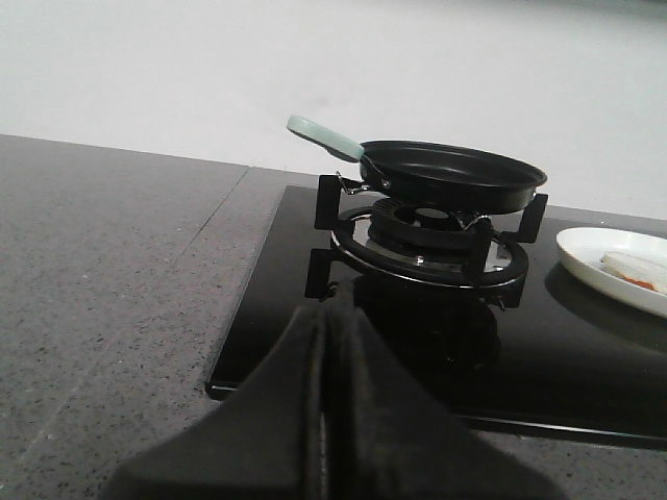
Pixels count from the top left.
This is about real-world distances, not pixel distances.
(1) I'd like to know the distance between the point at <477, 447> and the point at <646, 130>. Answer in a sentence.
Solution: It comes to 31.0 inches.
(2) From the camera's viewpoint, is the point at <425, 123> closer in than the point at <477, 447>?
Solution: no
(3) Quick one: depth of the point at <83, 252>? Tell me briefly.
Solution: Roughly 15.2 inches from the viewpoint.
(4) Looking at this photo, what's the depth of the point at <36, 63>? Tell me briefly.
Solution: 26.7 inches.
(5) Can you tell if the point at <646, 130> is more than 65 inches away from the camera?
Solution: no
